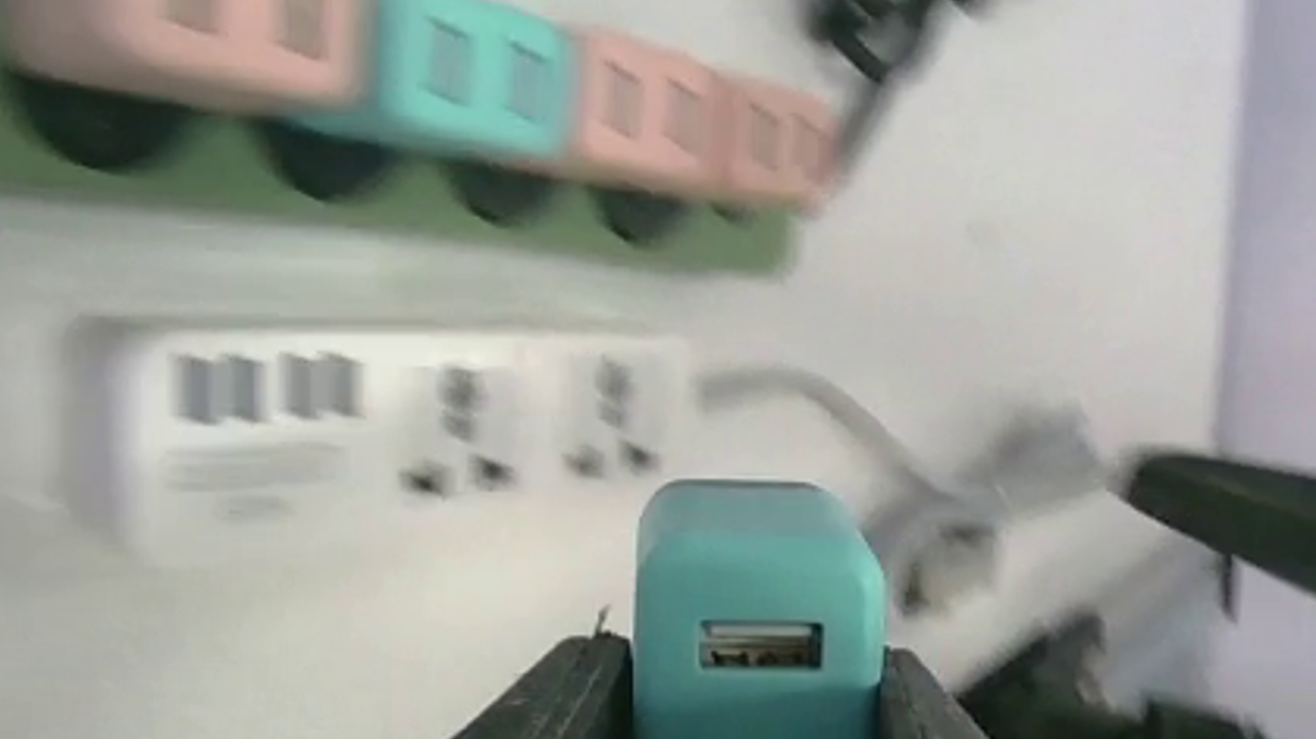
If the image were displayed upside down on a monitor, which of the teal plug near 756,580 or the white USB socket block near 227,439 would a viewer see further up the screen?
the teal plug

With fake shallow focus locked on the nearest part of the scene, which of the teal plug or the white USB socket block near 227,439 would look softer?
the white USB socket block

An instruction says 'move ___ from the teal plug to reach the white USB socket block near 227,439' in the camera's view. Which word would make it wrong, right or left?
right

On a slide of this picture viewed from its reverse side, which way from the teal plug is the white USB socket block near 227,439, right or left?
right

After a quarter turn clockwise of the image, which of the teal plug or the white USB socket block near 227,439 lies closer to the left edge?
the teal plug

